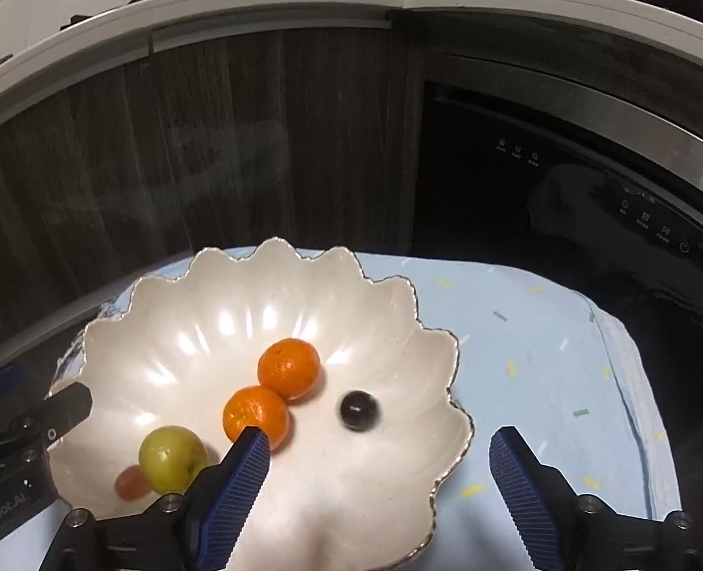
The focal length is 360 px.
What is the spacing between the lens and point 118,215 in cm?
42.9

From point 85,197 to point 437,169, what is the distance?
1.782ft

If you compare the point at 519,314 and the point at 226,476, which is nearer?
the point at 226,476

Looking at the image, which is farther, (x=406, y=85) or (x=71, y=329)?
(x=406, y=85)

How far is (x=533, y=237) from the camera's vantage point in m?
0.45

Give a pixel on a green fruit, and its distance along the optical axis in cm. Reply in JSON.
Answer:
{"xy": [171, 457], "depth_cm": 17.2}

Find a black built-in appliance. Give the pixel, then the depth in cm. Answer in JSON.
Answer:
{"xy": [606, 210], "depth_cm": 32.8}

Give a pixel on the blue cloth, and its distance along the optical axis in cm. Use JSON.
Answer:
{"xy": [548, 372], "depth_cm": 26.4}

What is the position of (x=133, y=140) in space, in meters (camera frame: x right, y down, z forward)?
(-0.291, -0.203, 0.386)

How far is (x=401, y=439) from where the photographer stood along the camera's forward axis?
211 mm

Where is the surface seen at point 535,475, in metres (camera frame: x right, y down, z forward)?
(0.049, 0.049, 0.076)

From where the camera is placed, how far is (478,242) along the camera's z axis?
551mm

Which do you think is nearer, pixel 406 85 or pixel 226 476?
pixel 226 476

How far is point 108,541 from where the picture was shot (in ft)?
0.17

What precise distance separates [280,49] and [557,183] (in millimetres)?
408

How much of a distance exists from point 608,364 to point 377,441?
222 millimetres

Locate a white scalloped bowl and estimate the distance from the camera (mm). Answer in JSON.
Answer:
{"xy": [374, 489], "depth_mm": 191}

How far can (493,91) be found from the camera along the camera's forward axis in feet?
1.33

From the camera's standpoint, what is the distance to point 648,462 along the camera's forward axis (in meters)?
0.18

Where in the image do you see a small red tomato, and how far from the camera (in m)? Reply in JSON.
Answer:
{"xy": [130, 483], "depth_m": 0.176}

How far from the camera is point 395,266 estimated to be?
38.4 cm

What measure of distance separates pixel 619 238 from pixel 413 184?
390mm

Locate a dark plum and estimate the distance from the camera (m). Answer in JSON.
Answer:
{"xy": [358, 408], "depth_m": 0.223}
